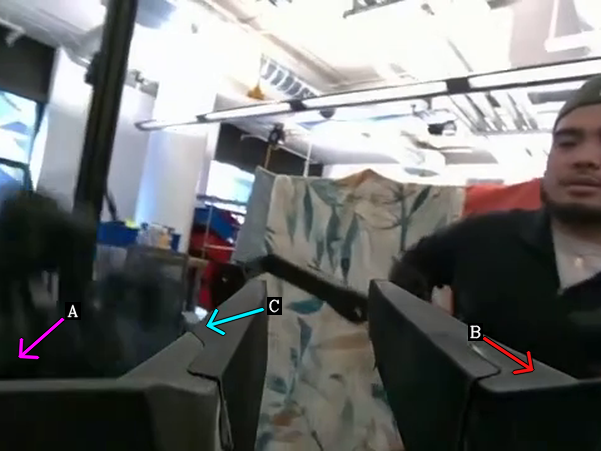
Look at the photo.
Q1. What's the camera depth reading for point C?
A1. Depth: 7.5 cm.

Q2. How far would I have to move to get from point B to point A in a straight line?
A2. roughly 28.4 cm

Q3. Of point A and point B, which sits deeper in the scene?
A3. Point A is further.

